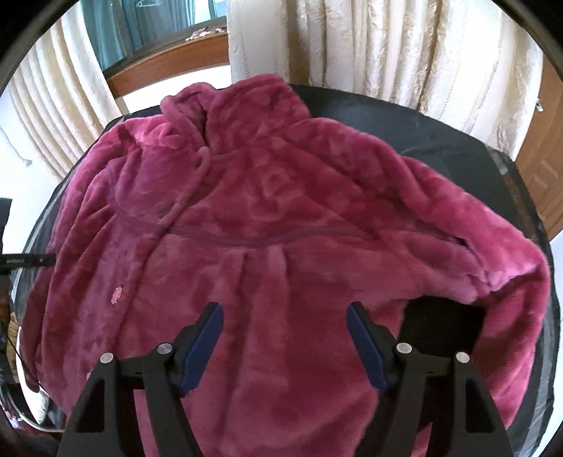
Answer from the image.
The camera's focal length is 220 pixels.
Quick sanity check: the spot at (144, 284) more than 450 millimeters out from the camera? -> no
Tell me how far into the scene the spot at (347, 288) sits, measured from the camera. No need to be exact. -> 169 millimeters
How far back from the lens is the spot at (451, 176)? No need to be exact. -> 251 millimeters
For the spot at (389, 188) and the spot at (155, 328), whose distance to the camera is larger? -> the spot at (389, 188)
